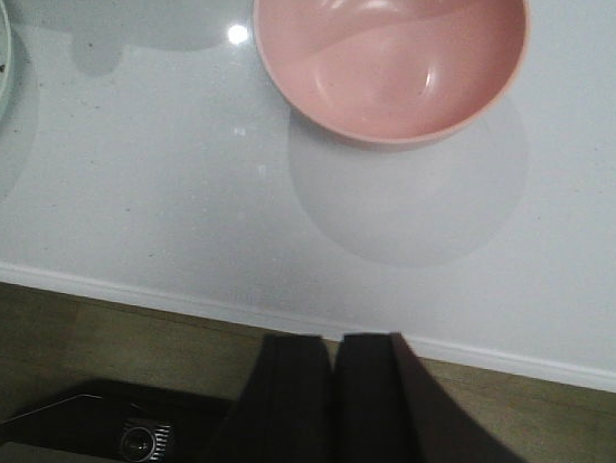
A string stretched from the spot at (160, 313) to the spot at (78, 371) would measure 86.9 cm.
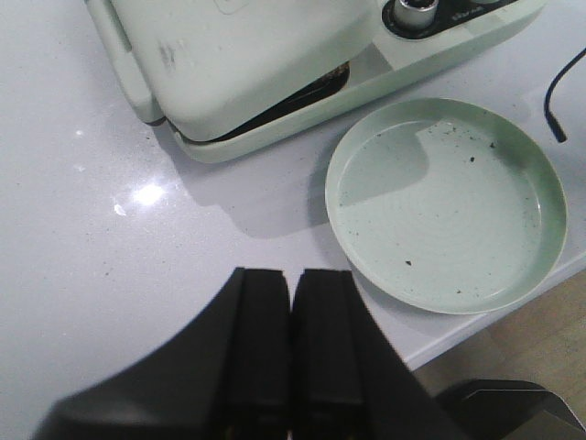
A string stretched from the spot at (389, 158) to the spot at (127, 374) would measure 33.8 cm.
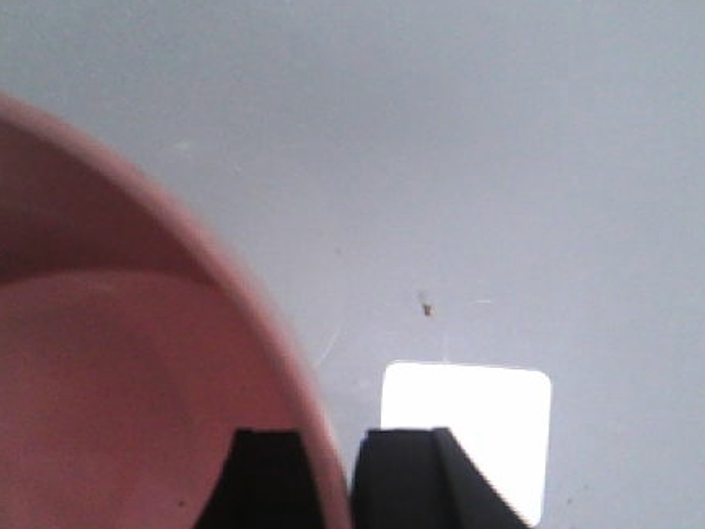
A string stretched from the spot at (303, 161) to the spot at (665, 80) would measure 11.4 cm.
